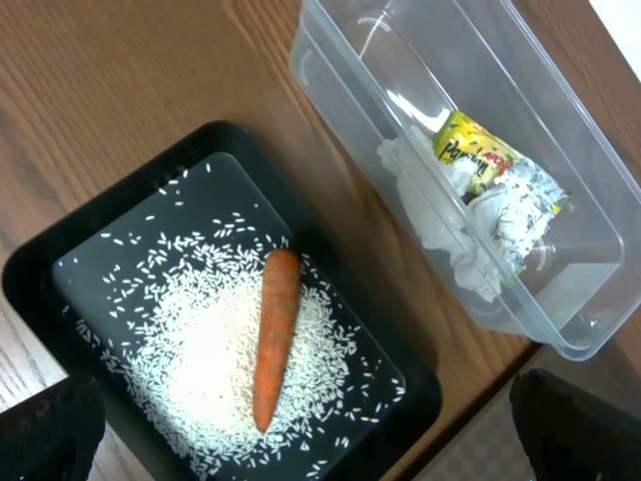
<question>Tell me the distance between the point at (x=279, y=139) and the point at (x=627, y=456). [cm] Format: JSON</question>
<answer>{"estimate_cm": 31.9}</answer>
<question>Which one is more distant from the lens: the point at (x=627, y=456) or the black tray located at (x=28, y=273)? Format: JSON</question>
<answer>{"estimate": "black tray located at (x=28, y=273)"}</answer>
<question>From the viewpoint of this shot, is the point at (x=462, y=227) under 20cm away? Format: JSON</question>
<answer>{"estimate": false}</answer>
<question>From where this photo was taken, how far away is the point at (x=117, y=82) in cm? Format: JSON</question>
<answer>{"estimate_cm": 32.3}</answer>
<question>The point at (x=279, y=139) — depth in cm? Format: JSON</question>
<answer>{"estimate_cm": 35.2}</answer>
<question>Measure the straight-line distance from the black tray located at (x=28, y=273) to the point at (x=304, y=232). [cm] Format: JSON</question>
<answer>{"estimate_cm": 19.6}</answer>
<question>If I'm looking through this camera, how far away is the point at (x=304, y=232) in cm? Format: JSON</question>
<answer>{"estimate_cm": 34.1}</answer>
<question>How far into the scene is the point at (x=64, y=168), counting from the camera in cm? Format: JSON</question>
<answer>{"estimate_cm": 30.6}</answer>
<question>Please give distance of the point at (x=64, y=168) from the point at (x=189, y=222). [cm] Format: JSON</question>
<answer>{"estimate_cm": 9.6}</answer>
